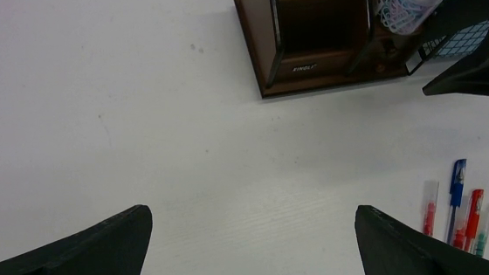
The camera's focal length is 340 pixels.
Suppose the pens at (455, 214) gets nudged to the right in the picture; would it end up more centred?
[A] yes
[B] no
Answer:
[B]
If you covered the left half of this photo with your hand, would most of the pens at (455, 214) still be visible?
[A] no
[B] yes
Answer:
[B]
